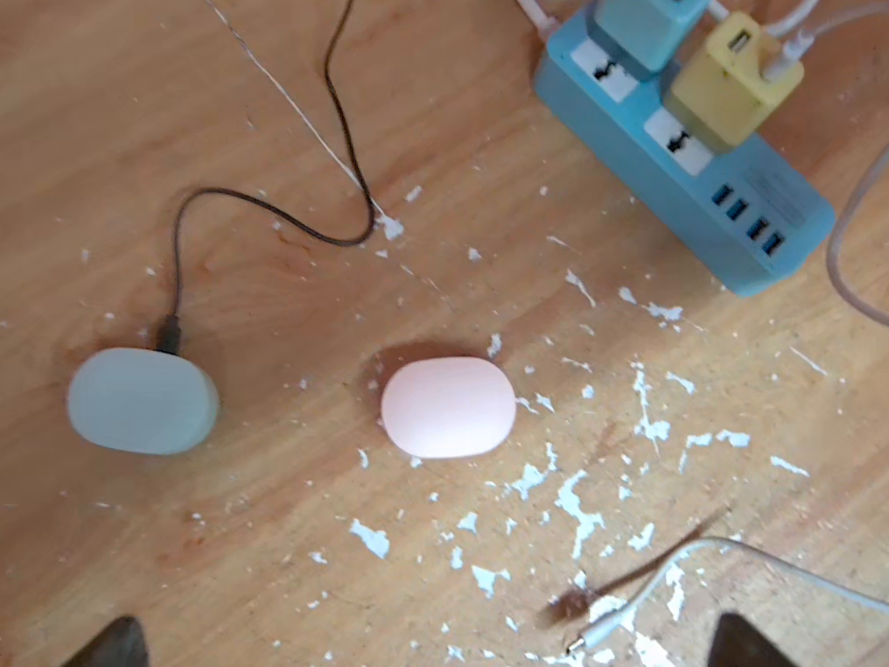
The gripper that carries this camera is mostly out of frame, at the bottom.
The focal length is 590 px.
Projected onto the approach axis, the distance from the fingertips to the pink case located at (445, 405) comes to 5.8 inches.
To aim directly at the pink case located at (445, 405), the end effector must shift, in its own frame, down.
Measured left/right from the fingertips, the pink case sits 0.4 inches right.
